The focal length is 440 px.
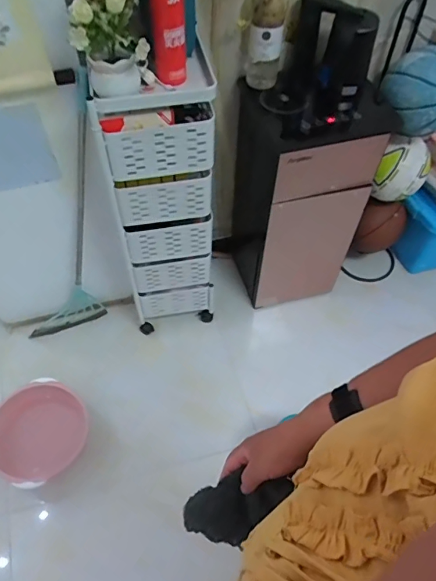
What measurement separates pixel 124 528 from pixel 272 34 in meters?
1.49

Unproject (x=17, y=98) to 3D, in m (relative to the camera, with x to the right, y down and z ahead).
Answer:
(-0.474, -0.451, 1.072)

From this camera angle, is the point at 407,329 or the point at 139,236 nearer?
the point at 139,236

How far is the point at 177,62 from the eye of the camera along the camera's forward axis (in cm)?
102.3

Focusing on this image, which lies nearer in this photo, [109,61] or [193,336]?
[109,61]

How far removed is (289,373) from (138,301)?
2.024 ft

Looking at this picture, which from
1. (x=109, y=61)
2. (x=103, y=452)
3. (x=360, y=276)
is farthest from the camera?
(x=360, y=276)

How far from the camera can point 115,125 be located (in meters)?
1.05

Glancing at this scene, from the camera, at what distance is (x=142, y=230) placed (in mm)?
1308

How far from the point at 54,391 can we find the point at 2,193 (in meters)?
0.63

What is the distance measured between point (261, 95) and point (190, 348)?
0.91m

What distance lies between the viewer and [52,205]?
4.356ft

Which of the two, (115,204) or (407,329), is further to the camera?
(407,329)

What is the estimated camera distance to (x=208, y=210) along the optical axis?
4.299ft

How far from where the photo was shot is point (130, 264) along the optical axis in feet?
4.67

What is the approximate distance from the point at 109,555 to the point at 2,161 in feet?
3.83

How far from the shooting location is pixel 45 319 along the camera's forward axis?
1.73 metres

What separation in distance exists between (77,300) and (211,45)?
0.96m

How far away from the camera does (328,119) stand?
50.38 inches

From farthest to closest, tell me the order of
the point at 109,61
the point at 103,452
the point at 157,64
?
the point at 103,452, the point at 157,64, the point at 109,61

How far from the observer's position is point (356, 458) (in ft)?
0.88

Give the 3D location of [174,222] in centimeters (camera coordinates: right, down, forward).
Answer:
(-12.9, -19.4, 131.0)

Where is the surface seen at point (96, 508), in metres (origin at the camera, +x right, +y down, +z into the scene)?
(-0.384, 0.686, 1.339)
